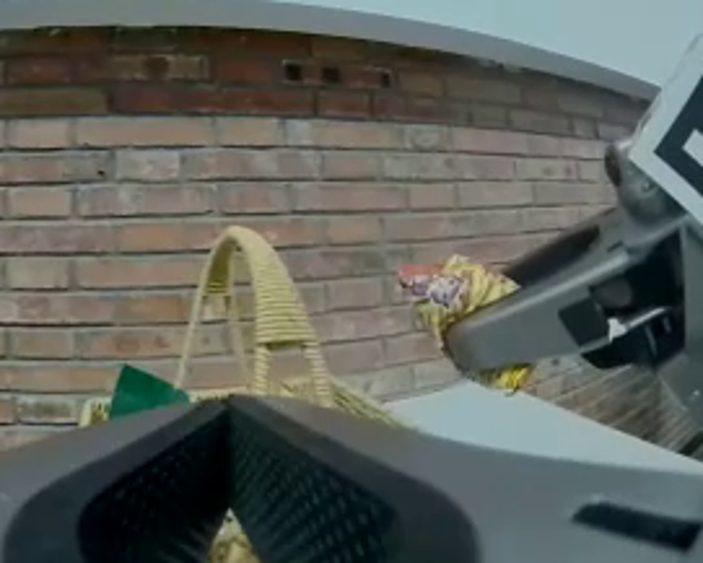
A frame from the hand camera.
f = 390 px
How far away does the point at [271, 299] sit from the point where this was shot? In inches, please. No need to be exact. Leave out the unit.
Answer:
7
Is it the point at [216, 260] or the point at [115, 118] that's closer to the camera?
Answer:
point at [216, 260]
What's nearer the camera in this picture, the point at [219, 250] or the point at [403, 330]?
Answer:
point at [219, 250]
Is the point at [289, 234] less than 10 in from the camera? Answer yes or no.
Answer:
no
What distance is the point at [76, 42] from the camera at? In inches, please. No need to be exact. Leave out the unit.
Answer:
18
For the log: distance between the point at [115, 118] and the point at [216, 260]? In inches, please. No need to be exact. Leave out the unit.
Answer:
18
